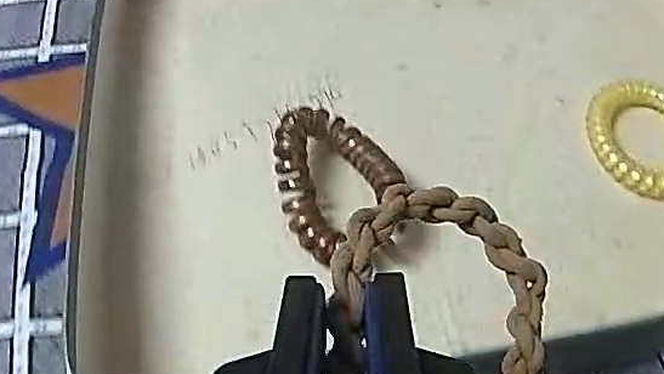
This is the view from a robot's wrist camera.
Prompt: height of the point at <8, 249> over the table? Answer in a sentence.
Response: Relative to the table, the height of the point at <8, 249> is 0 mm.

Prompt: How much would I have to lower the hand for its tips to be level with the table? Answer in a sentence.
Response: The fingertips are 86 mm off the table.

